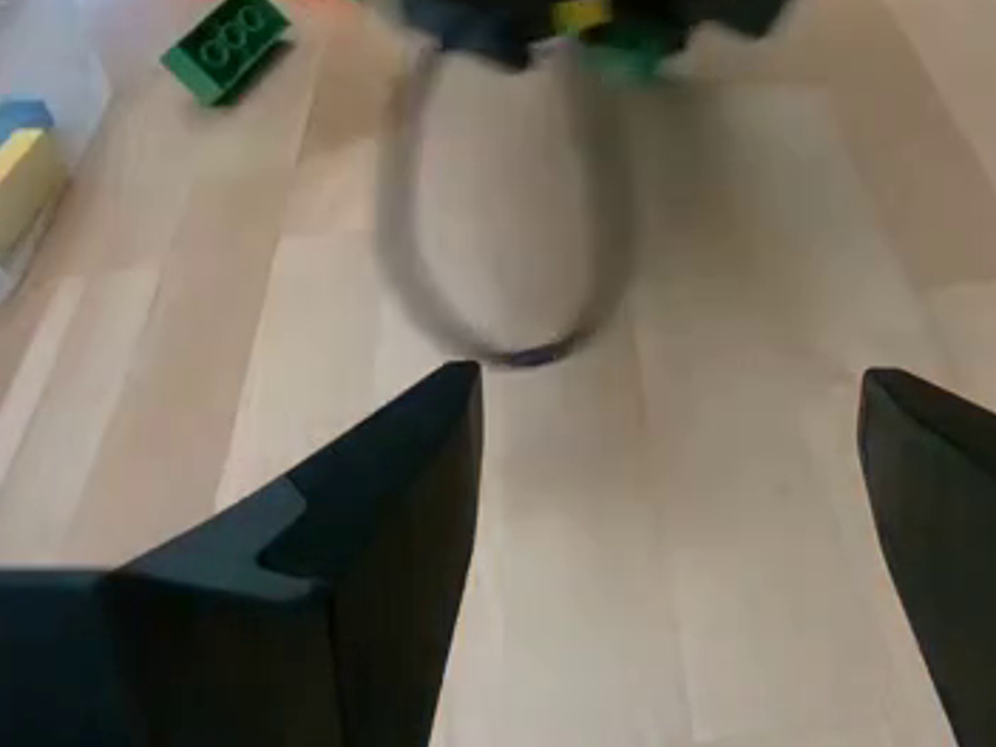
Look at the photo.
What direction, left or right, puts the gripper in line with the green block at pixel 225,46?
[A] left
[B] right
A

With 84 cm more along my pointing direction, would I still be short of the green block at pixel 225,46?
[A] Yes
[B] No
B

